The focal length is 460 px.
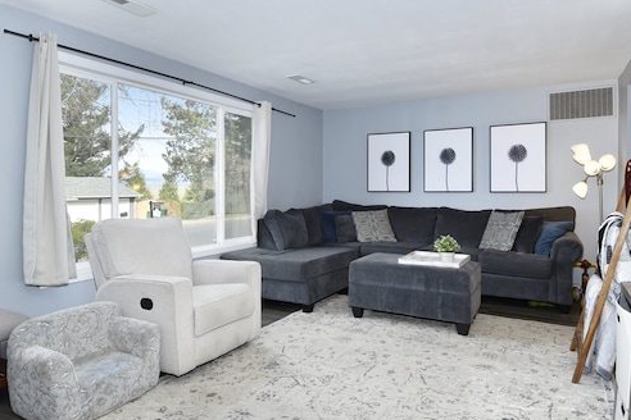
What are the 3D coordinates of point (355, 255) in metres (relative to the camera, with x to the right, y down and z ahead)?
(0.48, 0.53, 5.41)

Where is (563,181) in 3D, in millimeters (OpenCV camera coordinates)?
(2945, -347, 5396)

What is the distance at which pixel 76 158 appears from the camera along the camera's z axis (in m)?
3.59

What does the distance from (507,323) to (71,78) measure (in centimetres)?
420

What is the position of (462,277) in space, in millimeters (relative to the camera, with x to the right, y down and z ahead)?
(1193, 542, 3731)

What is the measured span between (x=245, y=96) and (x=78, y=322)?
342 centimetres

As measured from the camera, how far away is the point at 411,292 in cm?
394

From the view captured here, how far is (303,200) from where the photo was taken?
21.5 feet

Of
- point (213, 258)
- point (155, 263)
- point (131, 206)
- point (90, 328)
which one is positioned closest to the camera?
point (90, 328)

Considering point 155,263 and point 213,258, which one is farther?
point 213,258

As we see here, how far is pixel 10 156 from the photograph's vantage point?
311 cm

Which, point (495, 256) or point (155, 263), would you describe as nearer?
point (155, 263)

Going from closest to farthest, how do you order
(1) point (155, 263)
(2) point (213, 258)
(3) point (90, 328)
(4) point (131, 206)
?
(3) point (90, 328), (1) point (155, 263), (4) point (131, 206), (2) point (213, 258)

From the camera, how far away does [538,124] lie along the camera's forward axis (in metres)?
5.47

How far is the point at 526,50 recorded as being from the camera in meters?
4.00

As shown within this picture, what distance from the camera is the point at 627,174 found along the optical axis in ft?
9.81

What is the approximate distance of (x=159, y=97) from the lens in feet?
14.3

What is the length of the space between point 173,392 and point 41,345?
769 mm

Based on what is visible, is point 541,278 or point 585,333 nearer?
point 585,333

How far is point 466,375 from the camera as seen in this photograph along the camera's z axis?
2.95 meters

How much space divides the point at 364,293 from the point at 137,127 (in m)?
2.57

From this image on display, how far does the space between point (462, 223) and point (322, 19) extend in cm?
325

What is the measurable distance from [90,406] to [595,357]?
3.01 m
